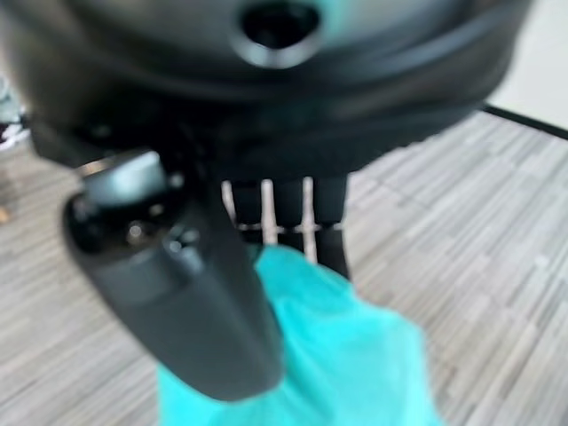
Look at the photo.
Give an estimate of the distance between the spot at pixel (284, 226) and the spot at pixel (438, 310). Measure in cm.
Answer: Approximately 68.4 cm.
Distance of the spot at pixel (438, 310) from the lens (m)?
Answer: It's roughly 0.673 m from the lens.
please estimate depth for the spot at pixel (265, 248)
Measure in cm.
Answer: Maybe 14.0 cm.
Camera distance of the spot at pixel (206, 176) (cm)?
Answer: It's 6.0 cm away.
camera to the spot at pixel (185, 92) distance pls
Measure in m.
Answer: It's 0.047 m away.
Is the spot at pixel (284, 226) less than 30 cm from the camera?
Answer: yes
